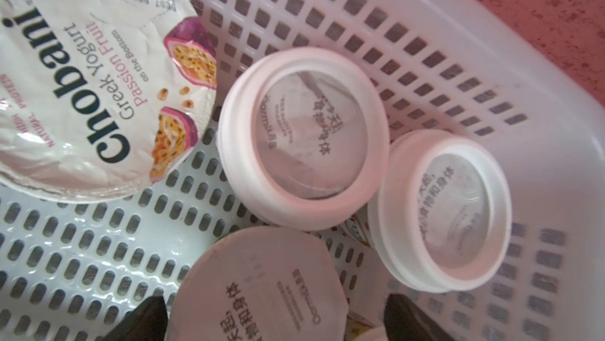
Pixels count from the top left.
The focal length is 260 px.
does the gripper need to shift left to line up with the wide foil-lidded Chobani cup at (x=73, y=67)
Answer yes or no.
yes
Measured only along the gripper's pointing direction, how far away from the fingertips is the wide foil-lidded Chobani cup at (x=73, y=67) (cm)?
4.2 centimetres
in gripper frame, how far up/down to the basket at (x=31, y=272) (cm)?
down 2.1 centimetres
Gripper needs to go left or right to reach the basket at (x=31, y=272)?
left
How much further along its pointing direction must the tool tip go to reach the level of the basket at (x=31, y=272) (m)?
0.035 metres
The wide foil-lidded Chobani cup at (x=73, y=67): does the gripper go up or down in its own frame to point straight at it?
up
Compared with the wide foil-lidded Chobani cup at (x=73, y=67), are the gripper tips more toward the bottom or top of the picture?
bottom
